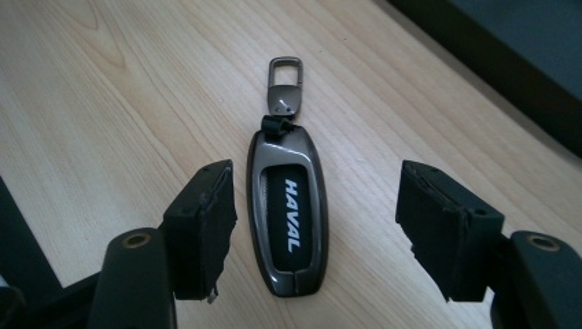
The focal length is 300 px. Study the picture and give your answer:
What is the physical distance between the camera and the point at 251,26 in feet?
0.658

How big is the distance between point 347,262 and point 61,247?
16.2 centimetres

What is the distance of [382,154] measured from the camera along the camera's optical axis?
17.3 cm

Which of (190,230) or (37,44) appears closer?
(190,230)

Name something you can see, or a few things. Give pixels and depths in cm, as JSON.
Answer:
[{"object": "black tray", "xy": [522, 55], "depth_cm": 15.4}, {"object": "grey metal clip", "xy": [286, 85], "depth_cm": 17.9}]

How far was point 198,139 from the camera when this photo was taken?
7.14 inches

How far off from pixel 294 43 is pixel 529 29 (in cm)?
15.0

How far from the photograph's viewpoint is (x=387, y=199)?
6.56 inches

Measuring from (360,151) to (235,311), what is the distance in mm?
112

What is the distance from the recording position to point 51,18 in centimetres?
21.1

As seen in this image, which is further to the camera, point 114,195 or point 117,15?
point 117,15

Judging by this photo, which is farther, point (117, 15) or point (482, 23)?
point (117, 15)

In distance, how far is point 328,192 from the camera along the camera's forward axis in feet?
0.554

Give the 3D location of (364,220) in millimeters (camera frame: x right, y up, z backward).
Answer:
(41, -30, -164)

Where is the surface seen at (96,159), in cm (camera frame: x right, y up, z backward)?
(-11.8, 0.3, -18.1)

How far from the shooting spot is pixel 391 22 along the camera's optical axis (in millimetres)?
196

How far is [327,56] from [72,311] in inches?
7.02

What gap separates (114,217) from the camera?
17.1 centimetres
